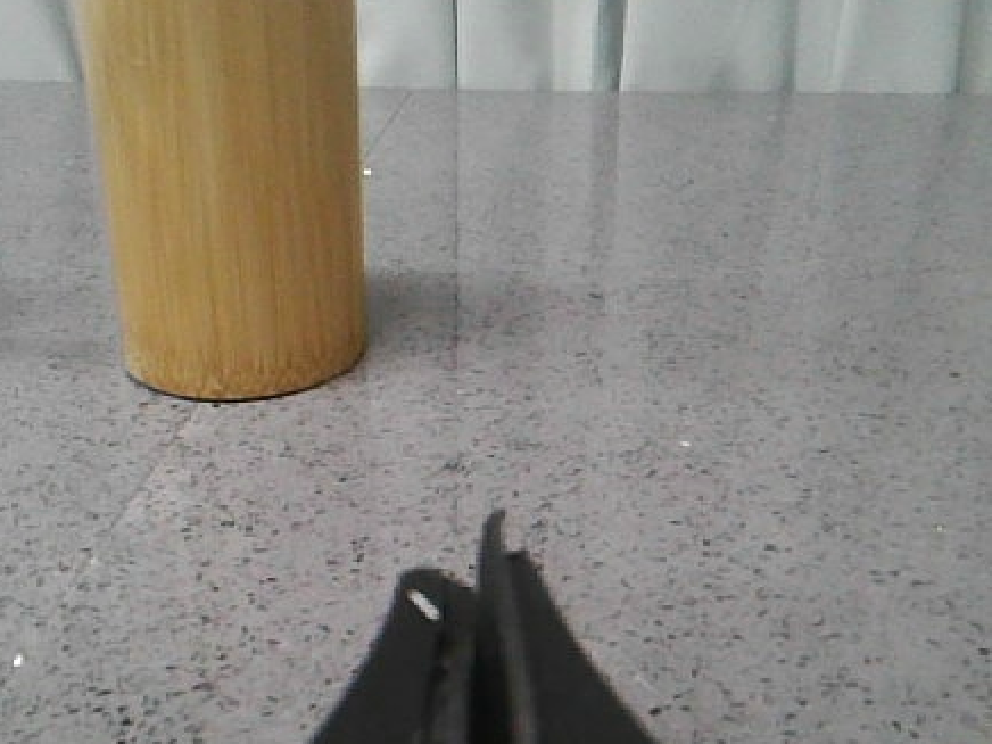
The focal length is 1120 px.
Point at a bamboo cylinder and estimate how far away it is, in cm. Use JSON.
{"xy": [217, 37], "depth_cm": 30.3}
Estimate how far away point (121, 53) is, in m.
0.31
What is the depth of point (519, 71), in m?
0.75
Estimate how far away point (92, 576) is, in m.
0.27
